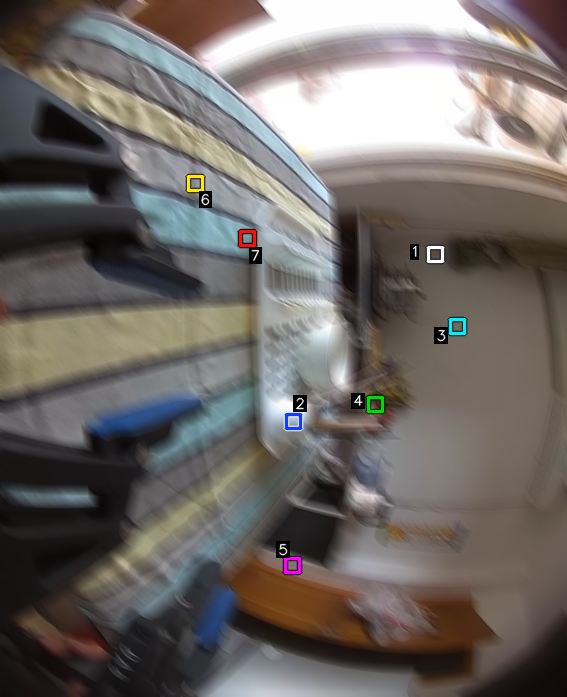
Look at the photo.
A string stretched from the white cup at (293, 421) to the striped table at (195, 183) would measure 0.328 meters.
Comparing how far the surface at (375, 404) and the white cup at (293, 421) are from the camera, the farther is the surface at (375, 404).
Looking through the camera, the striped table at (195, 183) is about 0.234 meters away.
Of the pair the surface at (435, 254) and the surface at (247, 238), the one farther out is the surface at (435, 254).
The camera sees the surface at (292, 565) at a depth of 1.618 meters.
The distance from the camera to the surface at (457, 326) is 1.452 meters.
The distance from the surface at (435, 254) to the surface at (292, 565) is 2.591 meters.
